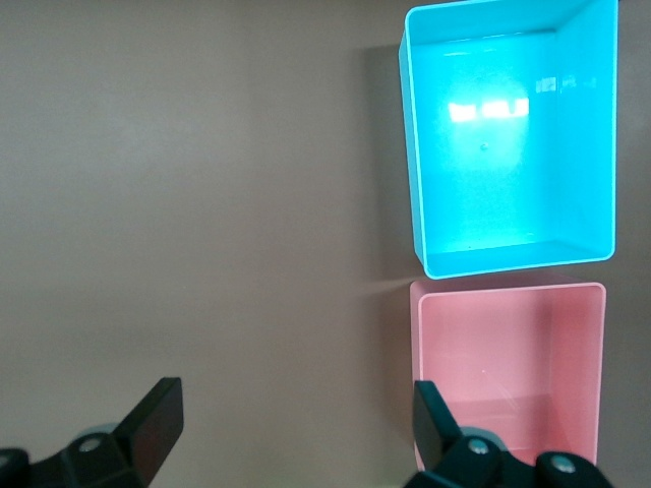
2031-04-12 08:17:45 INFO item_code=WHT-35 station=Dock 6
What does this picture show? Two open plastic bins, one blue and one pink, sit on a plain grey-brown surface with black gripper fingers at the bottom edge.
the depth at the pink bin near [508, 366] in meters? ~0.62m.
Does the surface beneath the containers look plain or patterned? Plain
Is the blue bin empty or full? Empty
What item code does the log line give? WHT-35
